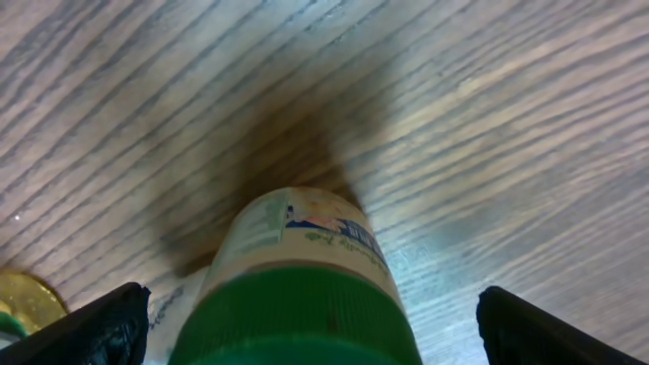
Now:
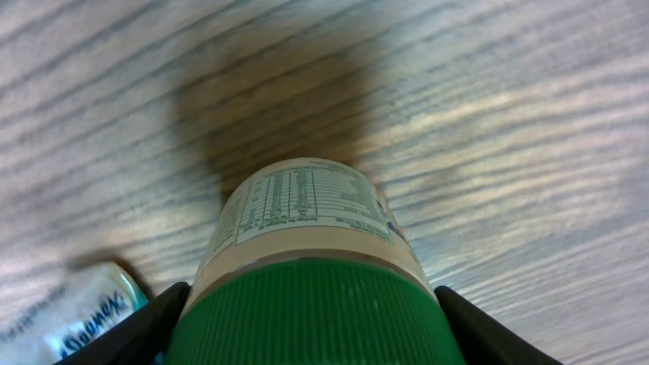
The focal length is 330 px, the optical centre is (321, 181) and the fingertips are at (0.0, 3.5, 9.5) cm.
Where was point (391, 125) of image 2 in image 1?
[442, 95]
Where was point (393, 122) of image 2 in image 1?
[444, 91]
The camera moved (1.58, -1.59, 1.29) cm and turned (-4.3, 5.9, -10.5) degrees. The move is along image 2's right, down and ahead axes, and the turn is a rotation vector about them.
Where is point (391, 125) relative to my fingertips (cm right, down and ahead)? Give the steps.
Match in image 1: (442, 95)
Lens distortion: small
With the camera's turn undone = (442, 95) rotated by (4.3, -5.9, 10.5) degrees = (422, 92)
Parallax in y = 92 - 125 = -33 px
Pixels from centre = 92 - 181 = -89 px
Depth = (focal length × move down - pixels from centre × move ahead) / parallax = (330 × (-1.59) - (-89) × 1.29) / (-33) = (-524.7 - (-114.81)) / (-33) = -409.89 / (-33) = 12.4 cm
Right of the camera = (x - centre x) × depth / focal length = (391 - 321) × 12.4 / 330 = 2.6 cm
Down from the camera = (y - centre y) × depth / focal length = (125 - 181) × 12.4 / 330 = -2.1 cm
From the fingertips = (right, down, depth) - fingertips = (2.6, -2.1, 12.4) - (0.0, 3.5, 9.5) = (2.6, -5.6, 2.9) cm
Would closing now pinch that exact spot? no
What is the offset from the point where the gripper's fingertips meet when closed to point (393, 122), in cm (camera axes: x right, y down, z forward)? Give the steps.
Match in image 1: (444, 91)
Lens distortion: small
With the camera's turn undone = (444, 91) rotated by (4.3, -5.9, 10.5) degrees = (425, 88)
Parallax in y = 88 - 122 = -34 px
Pixels from centre = 88 - 181 = -93 px
Depth = (focal length × move down - pixels from centre × move ahead) / parallax = (330 × (-1.59) - (-93) × 1.29) / (-34) = (-524.7 - (-119.97)) / (-34) = -404.73 / (-34) = 11.9 cm
Right of the camera = (x - centre x) × depth / focal length = (393 - 321) × 11.9 / 330 = 2.6 cm
Down from the camera = (y - centre y) × depth / focal length = (122 - 181) × 11.9 / 330 = -2.1 cm
From the fingertips = (right, down, depth) - fingertips = (2.6, -2.1, 11.9) - (0.0, 3.5, 9.5) = (2.6, -5.6, 2.4) cm
Would closing now pinch that exact spot? no
